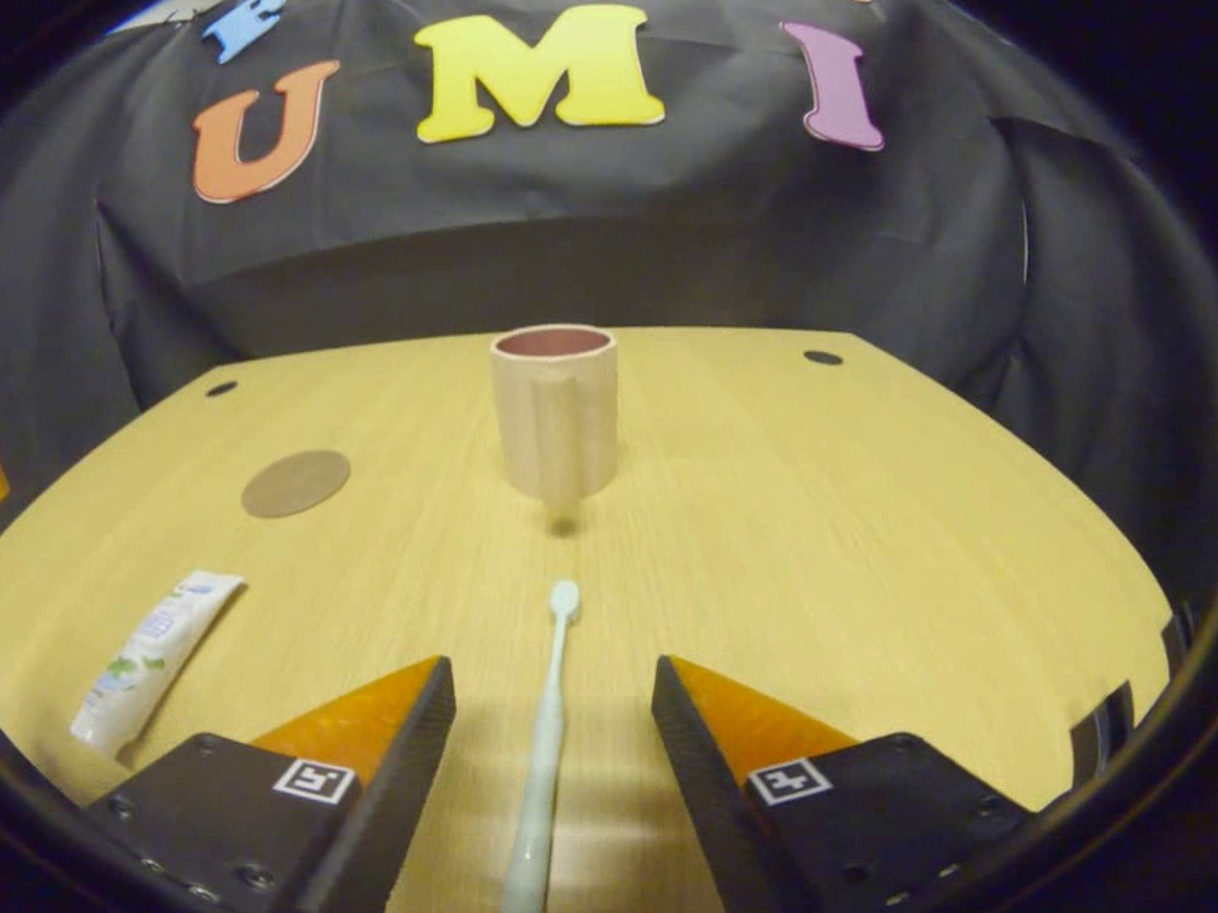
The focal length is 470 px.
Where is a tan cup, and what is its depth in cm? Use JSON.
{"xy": [551, 359], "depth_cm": 21.9}
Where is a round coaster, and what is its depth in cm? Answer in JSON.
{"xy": [305, 476], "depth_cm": 31.1}
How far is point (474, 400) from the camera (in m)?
0.411
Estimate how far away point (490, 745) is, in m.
0.141
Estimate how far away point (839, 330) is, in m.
0.580
